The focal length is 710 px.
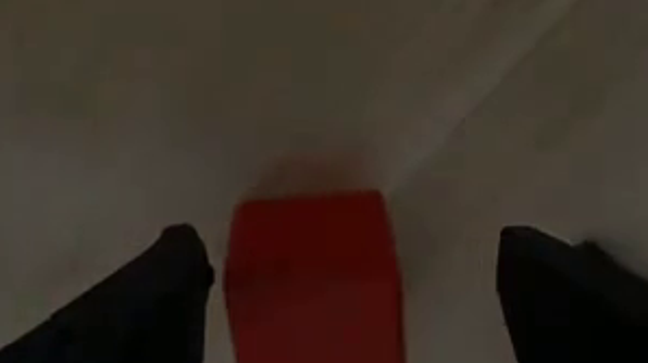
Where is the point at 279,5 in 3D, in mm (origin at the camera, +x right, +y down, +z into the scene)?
(-8, -32, 127)

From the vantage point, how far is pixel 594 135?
14.1 centimetres

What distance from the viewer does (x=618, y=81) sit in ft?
0.447

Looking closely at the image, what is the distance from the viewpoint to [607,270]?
3.50 inches

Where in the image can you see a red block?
(318, 305)

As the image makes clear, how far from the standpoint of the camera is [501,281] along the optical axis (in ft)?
0.352

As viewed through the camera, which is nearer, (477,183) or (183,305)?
(183,305)

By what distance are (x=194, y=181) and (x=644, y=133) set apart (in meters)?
0.090

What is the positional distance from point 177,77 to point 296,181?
32 mm

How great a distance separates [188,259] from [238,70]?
0.052 metres

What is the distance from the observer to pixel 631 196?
14.8cm

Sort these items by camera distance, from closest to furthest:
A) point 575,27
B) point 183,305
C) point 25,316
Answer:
point 183,305 → point 575,27 → point 25,316

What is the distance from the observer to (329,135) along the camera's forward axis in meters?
0.139

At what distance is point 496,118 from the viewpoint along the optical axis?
0.139 metres

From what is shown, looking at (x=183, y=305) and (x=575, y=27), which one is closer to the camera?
(x=183, y=305)

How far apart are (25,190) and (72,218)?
11mm

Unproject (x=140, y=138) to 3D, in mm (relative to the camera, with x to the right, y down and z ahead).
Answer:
(-36, -9, 137)

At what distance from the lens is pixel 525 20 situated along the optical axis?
0.427 feet
